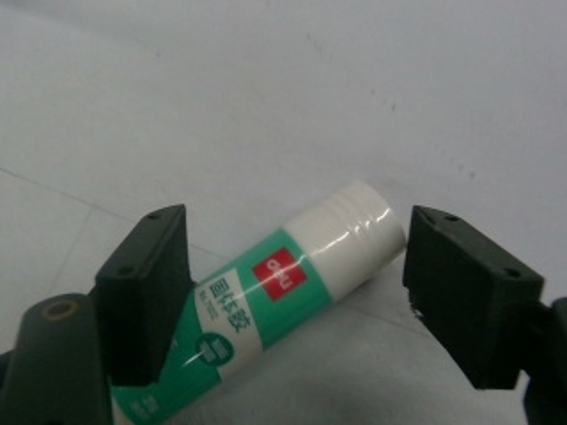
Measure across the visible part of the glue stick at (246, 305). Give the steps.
Actual span ≈ 2.3 cm
Edges: (221, 269), (272, 342)
Span in the image = sqrt((272 - 221)^2 + (342 - 269)^2) = 89 px
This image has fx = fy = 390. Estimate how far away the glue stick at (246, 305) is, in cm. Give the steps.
Depth = focal length * actual span / span in the image = 390 * 2.3 / 89 = 10.1 cm
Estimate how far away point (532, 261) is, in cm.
12.4
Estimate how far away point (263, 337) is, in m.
0.100
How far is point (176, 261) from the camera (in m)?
0.082
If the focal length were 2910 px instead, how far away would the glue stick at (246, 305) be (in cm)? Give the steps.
Depth = focal length * actual span / span in the image = 2910 * 2.3 / 89 = 75.2 cm
